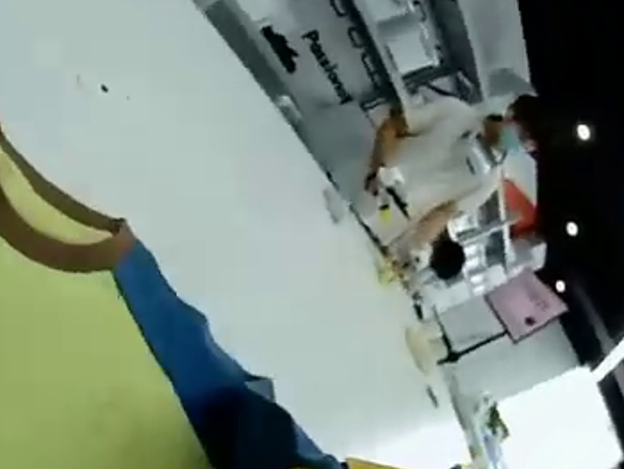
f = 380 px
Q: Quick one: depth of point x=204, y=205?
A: 39.2 cm
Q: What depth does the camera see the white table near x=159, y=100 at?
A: 40.1 cm
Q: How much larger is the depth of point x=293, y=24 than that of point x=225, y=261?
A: 195.3 cm
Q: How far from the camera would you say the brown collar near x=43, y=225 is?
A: 18.4 cm
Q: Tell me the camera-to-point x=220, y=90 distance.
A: 62.8 cm
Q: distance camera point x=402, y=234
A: 148.4 cm
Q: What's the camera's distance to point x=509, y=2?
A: 232.2 cm
